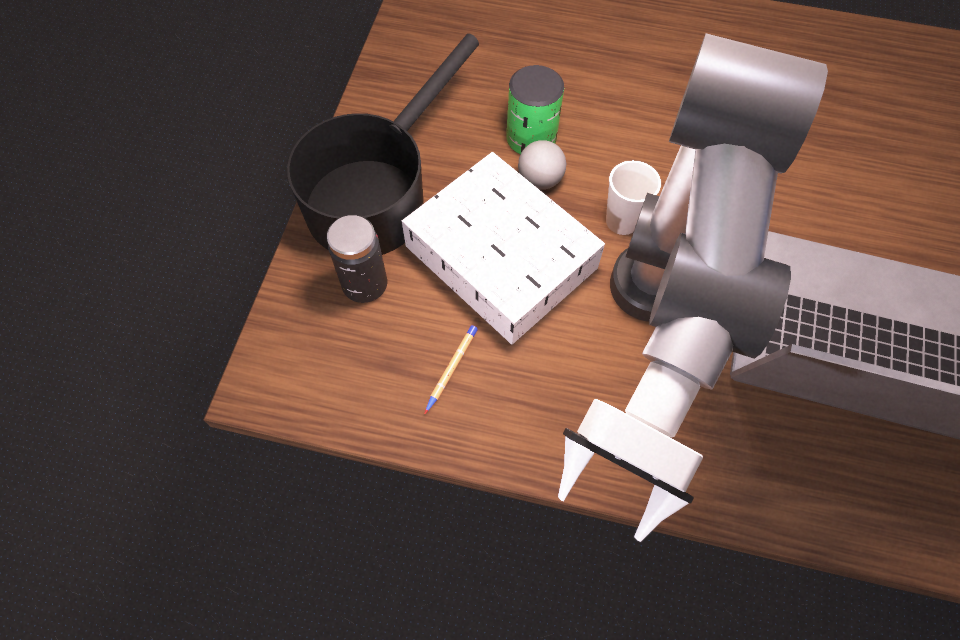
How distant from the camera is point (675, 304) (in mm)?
545

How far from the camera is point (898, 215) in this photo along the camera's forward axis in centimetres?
98.9

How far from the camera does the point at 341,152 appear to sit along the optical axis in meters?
0.996

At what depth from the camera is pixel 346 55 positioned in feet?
7.810

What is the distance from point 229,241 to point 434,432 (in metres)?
1.422

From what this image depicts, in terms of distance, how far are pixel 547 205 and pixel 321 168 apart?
1.065ft

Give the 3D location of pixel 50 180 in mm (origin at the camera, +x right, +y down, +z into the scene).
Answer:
(-1296, -421, 2143)

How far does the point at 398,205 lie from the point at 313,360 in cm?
22.1

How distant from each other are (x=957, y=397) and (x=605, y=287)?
0.408 meters

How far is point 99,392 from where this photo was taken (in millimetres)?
1839

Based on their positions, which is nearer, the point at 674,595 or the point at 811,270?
the point at 811,270

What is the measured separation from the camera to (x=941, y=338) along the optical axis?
890 mm

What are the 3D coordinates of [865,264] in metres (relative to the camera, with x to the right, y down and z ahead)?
(0.510, -0.073, 0.939)

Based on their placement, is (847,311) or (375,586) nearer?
(847,311)

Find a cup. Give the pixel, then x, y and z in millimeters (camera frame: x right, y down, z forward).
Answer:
(631,187), at (204, -178, 954)

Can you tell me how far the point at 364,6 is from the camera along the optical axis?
2487 mm

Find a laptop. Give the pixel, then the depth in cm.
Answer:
[867, 329], 89.5 cm

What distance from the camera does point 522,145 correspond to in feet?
3.315

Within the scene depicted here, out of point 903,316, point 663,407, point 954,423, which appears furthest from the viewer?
point 903,316
